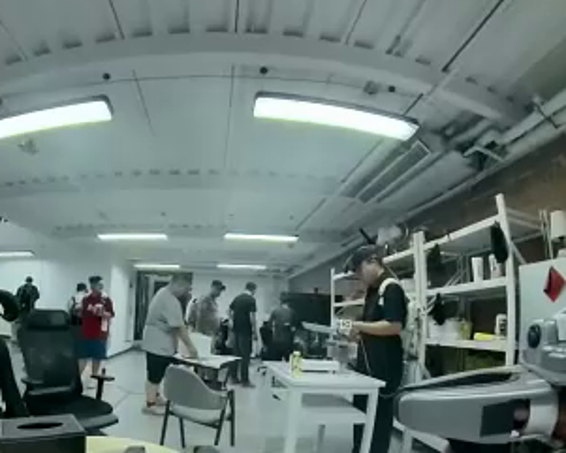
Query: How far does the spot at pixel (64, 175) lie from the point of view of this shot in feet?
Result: 9.8 ft
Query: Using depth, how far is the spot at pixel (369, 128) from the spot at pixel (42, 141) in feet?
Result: 9.9 ft
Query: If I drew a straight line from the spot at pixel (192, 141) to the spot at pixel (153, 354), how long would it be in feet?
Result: 7.6 ft
